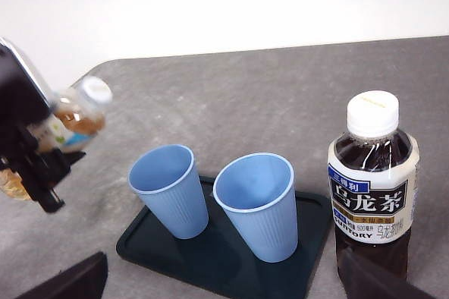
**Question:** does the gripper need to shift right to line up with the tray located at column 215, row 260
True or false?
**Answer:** false

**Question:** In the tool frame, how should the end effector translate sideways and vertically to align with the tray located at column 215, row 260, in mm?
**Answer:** left: 11 mm, then down: 163 mm

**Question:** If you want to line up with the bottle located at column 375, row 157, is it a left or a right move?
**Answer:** right

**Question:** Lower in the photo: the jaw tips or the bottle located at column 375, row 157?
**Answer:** the jaw tips

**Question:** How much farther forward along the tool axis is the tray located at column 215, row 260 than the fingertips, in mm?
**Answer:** about 237 mm

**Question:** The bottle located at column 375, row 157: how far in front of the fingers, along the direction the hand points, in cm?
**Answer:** about 10.7 cm

